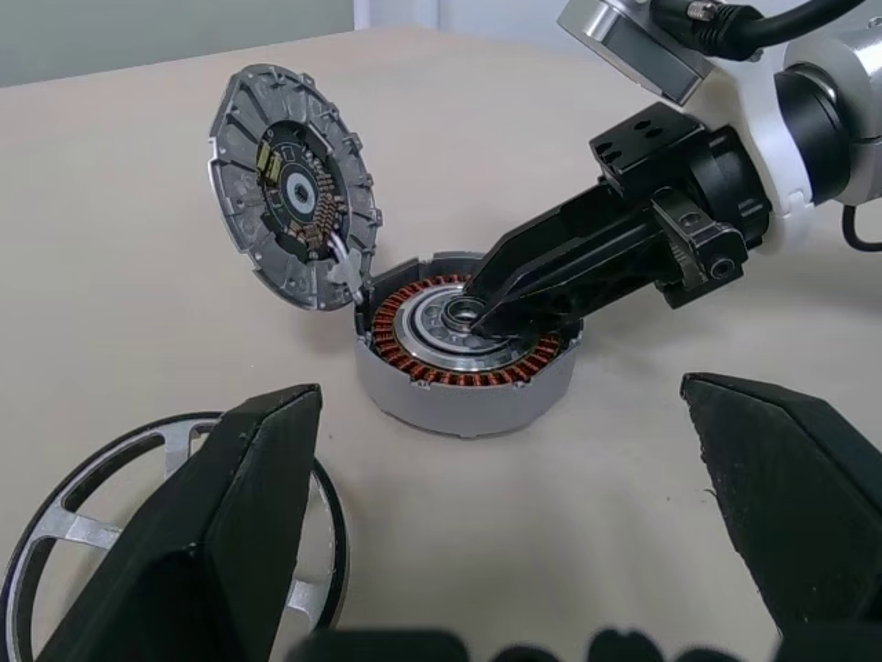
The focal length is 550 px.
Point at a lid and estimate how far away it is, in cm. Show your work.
Location: (292, 182)
Edge pixels: (253, 65), (334, 308)
Apparent span = √((334 − 253)² + (308 − 65)²) = 256 px
Real span ≈ 8.8 cm
Distance = focal length × real span ÷ apparent span = 550 × 8.8 ÷ 256 = 18.9 cm
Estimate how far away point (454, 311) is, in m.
0.216
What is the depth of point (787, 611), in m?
0.074
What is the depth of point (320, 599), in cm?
13.6
